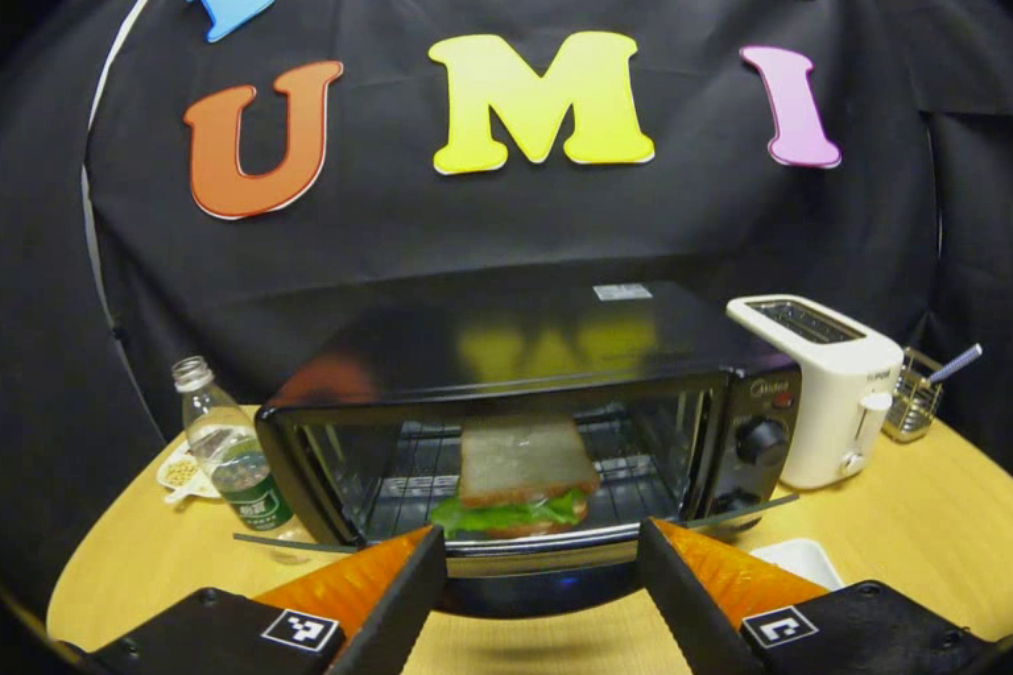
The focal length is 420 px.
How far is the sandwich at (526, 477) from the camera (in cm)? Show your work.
Actual span: about 9.3 cm
Endpoints: (459, 477), (599, 477)
Span in the image = 599 - 459 = 140 px
Distance = focal length * actual span / span in the image = 420 * 9.3 / 140 = 27.9 cm
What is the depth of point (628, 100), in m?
0.514
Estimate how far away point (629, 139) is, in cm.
53.1
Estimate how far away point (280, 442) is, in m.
0.203
